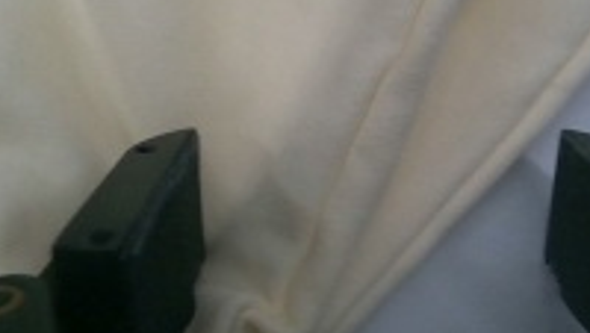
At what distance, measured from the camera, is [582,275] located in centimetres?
8.4

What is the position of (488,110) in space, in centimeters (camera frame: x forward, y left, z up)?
(9.8, -3.0, 0.9)

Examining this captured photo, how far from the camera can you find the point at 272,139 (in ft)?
0.331

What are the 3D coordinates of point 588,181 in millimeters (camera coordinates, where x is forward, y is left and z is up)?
(82, -38, -2)

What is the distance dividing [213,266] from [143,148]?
2.2 centimetres

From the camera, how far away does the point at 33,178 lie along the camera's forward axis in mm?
113

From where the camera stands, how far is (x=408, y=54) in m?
0.097

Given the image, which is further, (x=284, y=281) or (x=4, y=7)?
(x=4, y=7)

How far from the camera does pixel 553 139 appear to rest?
10.5 centimetres

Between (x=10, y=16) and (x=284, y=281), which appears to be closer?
(x=284, y=281)

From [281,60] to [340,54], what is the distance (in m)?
0.010

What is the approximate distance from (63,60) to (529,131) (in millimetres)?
82

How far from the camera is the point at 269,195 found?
10.0cm

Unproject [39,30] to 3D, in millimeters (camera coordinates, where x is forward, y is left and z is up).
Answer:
(119, 47, 25)

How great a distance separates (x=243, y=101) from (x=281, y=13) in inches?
0.64

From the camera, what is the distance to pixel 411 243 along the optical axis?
98 mm

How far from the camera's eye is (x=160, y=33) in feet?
0.376

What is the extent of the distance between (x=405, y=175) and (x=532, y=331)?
3.6 cm

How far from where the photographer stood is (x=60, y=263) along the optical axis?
6.9 centimetres

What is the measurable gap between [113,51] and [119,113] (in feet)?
0.039
